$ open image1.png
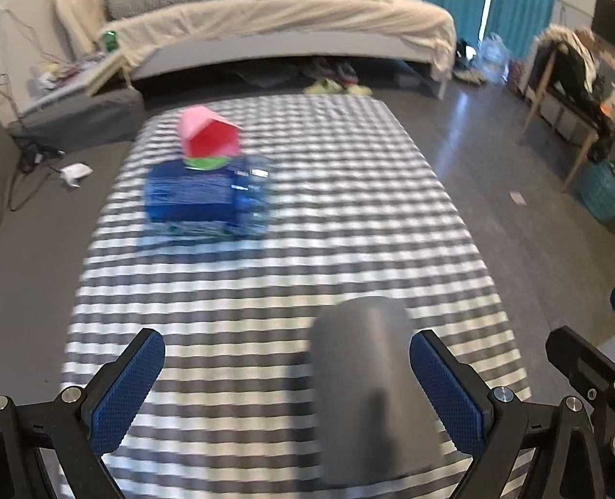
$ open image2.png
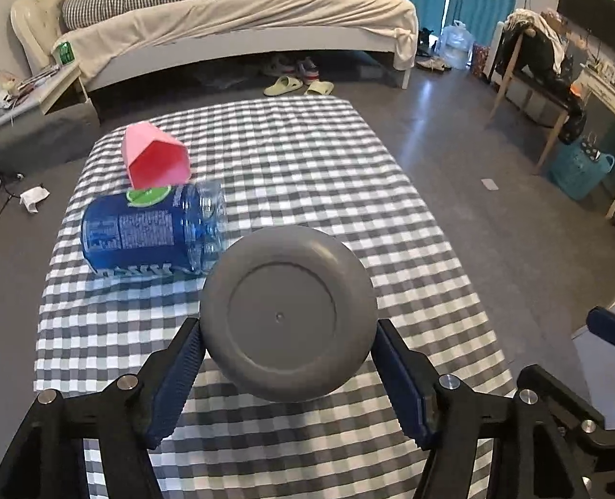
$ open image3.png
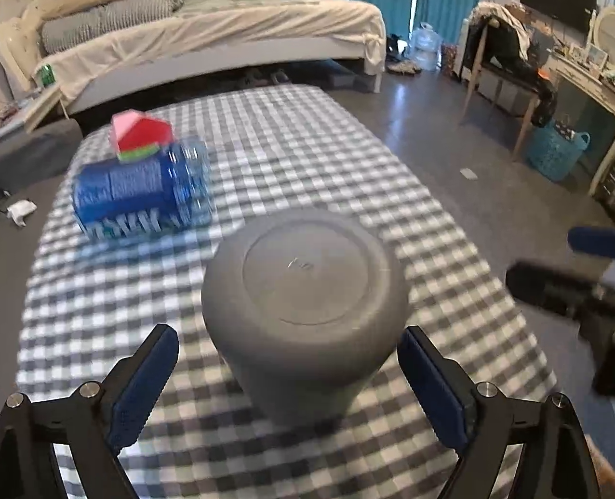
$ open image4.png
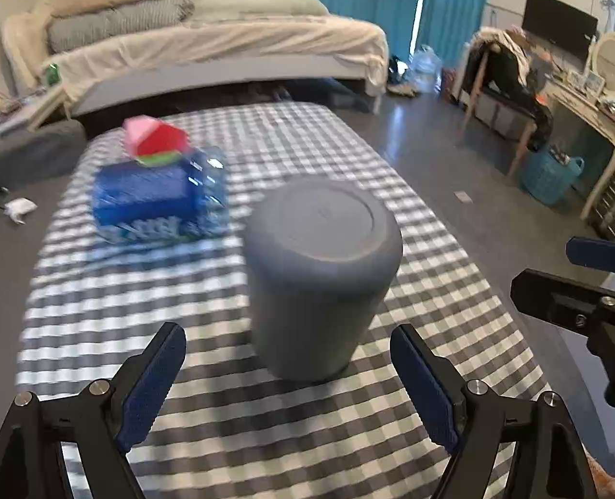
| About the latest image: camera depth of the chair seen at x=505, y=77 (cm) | 117 |
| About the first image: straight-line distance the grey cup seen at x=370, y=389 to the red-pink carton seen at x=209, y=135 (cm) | 28 |
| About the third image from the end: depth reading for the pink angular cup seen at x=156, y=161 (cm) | 24 |
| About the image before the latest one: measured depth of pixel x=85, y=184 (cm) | 17 |
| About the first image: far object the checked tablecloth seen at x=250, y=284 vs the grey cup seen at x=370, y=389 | checked tablecloth |
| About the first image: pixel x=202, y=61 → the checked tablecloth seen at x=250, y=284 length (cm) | 148 |
